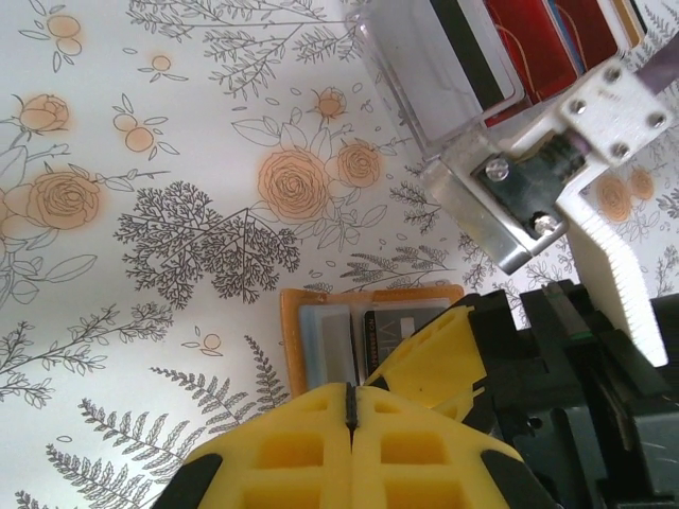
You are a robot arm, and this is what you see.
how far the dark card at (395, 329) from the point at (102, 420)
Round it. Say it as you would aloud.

Six inches

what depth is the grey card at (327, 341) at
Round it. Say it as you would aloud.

Eight inches

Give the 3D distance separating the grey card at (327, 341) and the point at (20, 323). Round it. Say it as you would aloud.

Five inches

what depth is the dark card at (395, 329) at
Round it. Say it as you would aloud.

Nine inches

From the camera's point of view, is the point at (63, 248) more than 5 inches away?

Yes

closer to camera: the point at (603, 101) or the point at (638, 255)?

The point at (603, 101)

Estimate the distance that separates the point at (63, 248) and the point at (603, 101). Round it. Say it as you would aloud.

Eight inches

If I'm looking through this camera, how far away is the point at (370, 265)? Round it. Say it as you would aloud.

Nine inches

